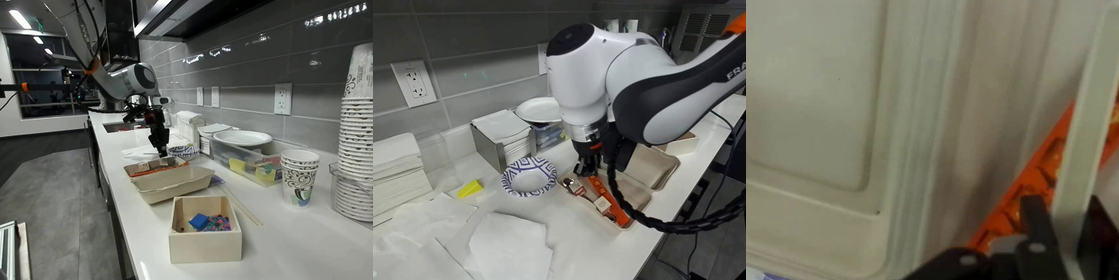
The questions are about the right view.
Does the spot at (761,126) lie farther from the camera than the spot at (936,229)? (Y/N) Y
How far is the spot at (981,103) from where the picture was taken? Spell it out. two hundred nineteen millimetres
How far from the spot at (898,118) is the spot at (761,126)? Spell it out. one hundred seven millimetres
